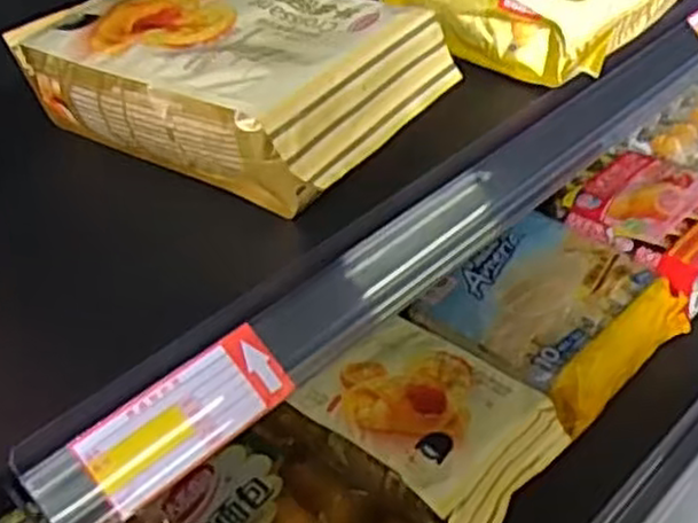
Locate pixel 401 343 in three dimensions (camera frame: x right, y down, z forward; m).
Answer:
(0.046, 0.071, 0.716)

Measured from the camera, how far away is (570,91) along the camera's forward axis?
0.499 metres

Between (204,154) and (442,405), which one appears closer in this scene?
(204,154)

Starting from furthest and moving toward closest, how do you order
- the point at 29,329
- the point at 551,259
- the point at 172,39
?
the point at 551,259 > the point at 29,329 > the point at 172,39

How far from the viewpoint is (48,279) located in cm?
55.8

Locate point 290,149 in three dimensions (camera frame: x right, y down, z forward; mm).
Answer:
(-29, -56, 415)

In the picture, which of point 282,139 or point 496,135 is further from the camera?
point 496,135

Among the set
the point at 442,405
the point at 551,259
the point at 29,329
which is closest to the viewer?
the point at 29,329

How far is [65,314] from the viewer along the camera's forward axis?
56.6 cm

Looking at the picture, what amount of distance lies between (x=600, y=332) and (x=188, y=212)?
35.8 cm

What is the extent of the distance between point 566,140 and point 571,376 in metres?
0.212

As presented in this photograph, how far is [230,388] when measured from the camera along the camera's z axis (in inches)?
14.74

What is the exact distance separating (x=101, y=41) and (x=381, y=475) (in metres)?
0.363

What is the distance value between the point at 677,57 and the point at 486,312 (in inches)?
10.78

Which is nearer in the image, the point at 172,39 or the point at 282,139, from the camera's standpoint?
the point at 282,139

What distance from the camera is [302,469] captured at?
0.655 metres

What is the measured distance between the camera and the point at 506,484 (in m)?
0.626

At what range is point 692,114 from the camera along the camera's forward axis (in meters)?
0.921

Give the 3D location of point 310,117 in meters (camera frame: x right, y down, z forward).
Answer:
(-0.020, -0.073, 0.422)

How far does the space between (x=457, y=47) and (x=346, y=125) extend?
148 millimetres

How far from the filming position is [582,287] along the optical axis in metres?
0.732

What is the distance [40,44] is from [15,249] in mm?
130

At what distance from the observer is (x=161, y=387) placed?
1.201 feet
